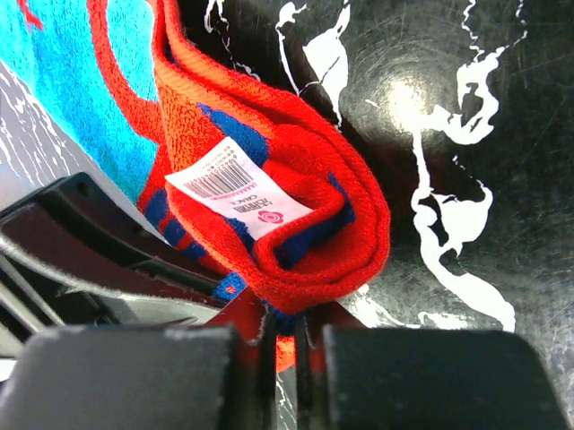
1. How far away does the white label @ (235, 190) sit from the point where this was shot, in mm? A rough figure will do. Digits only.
117
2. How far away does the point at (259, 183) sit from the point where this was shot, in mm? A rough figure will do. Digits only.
116
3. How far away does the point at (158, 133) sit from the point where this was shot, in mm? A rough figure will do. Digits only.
162
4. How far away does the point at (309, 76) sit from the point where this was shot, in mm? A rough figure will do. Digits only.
113
